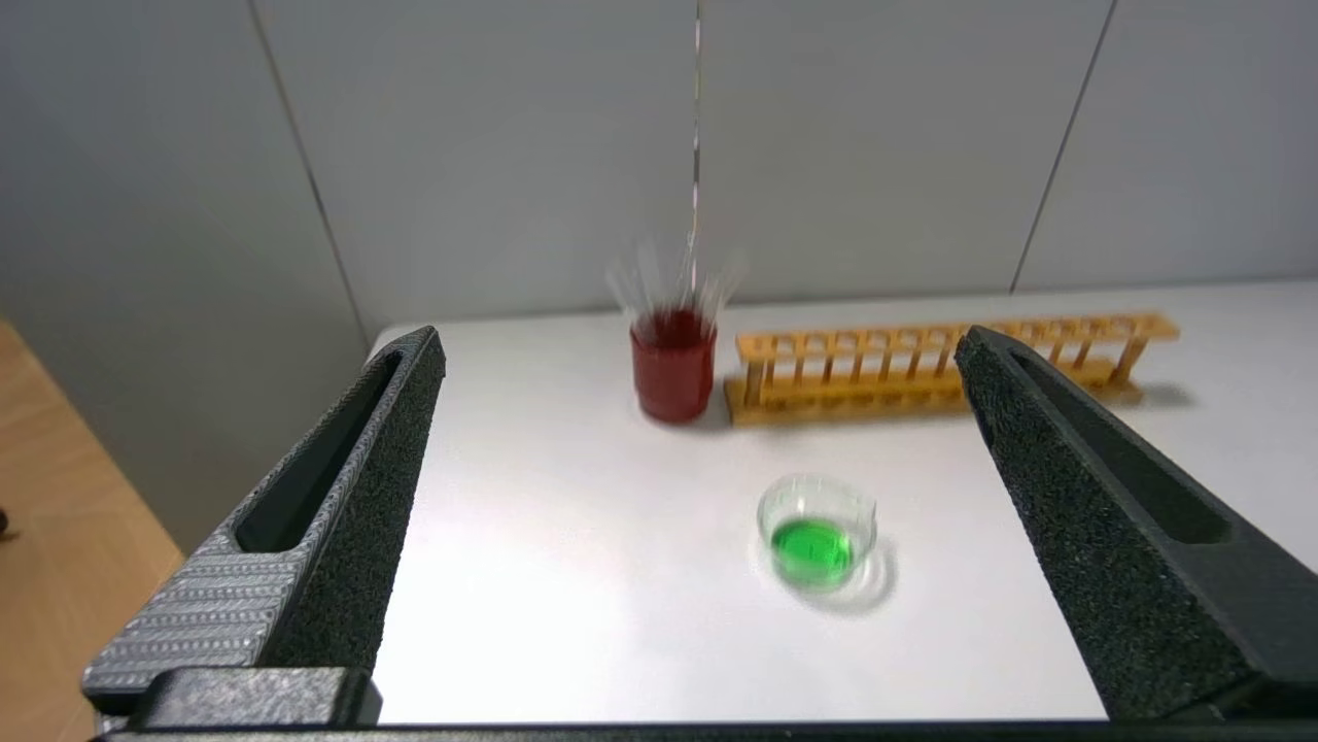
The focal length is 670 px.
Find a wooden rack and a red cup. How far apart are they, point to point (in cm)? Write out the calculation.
Wooden rack: at (871, 372), depth ≈ 66.4 cm
Red cup: at (674, 333), depth ≈ 64.6 cm
Offset across the image ≈ 20.1 cm
Depth offset = 66.4 - 64.6 = 1.8 cm
Straight-line distance = √(offset across the image² + depth offset²) = √(20.1² + 1.8²) = 20.2 cm
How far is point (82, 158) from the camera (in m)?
0.666
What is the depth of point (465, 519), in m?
0.550
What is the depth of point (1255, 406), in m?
0.627
